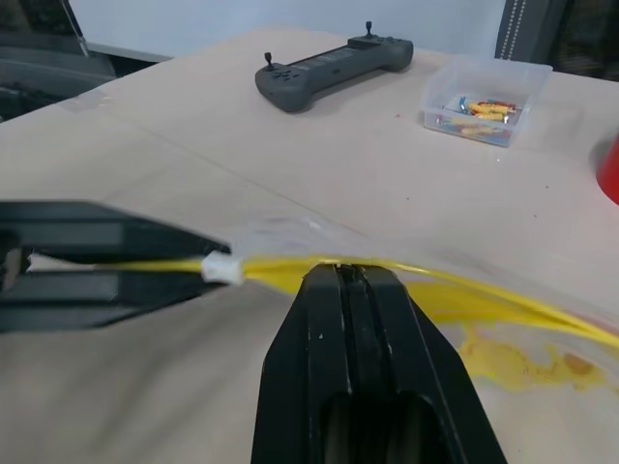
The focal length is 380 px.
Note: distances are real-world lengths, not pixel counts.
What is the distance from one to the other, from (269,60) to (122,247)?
1.350 feet

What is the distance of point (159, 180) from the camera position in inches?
14.37

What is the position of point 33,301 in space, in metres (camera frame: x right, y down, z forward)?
(-0.074, 0.018, 0.103)

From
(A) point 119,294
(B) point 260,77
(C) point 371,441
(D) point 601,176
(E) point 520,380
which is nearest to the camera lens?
(C) point 371,441

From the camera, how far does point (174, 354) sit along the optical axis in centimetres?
22.5

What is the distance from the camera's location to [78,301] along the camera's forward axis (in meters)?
0.104

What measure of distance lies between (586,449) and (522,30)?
2.124 ft

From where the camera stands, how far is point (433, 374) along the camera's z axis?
0.060 m

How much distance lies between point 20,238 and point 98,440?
0.145 metres

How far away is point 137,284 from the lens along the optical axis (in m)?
0.108

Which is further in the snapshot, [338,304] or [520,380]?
[520,380]

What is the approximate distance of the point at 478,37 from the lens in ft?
2.167

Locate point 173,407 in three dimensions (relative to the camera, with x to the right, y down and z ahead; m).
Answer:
(-0.069, 0.093, 0.202)

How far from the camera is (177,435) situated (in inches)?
7.55

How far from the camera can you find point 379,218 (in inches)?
11.71

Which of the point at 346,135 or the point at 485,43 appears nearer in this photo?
the point at 346,135

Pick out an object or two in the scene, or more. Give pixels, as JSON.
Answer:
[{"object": "clear plastic bag", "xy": [513, 362]}]

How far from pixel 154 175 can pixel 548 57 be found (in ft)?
2.211
